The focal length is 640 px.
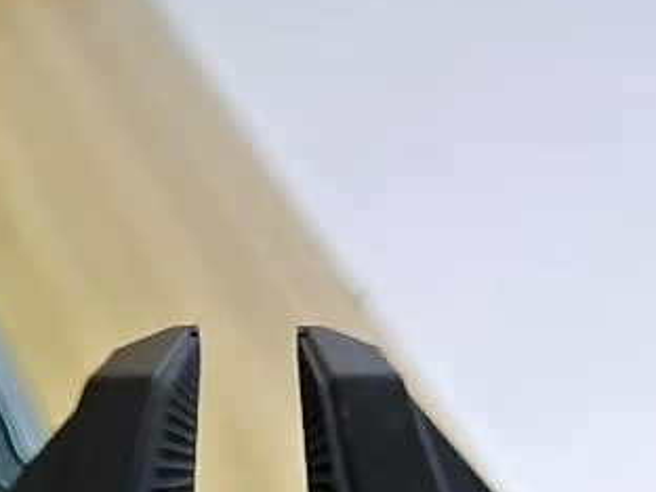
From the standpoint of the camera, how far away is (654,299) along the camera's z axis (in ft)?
2.008

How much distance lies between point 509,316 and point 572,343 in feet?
0.204

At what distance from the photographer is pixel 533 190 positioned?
2.211 ft

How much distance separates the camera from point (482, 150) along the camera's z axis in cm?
70.1

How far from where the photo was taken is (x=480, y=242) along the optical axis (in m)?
0.688

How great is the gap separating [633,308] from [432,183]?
0.230 meters

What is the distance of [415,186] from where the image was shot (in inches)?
28.64

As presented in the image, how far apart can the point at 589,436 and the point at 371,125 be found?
398 mm

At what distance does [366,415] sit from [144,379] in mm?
27

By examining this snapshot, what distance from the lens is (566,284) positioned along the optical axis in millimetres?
648

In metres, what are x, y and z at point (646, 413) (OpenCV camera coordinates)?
(0.282, 0.151, 0.601)

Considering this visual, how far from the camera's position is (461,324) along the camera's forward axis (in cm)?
68.5

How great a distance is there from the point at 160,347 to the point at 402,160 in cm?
67.0

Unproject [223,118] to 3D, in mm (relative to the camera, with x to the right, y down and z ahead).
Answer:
(-139, -168, 847)

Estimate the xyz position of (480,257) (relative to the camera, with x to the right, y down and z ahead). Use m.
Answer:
(0.156, 0.013, 0.686)

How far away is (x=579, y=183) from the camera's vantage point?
655mm

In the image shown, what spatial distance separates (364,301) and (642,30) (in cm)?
37.2

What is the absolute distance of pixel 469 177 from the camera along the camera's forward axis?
0.702 m
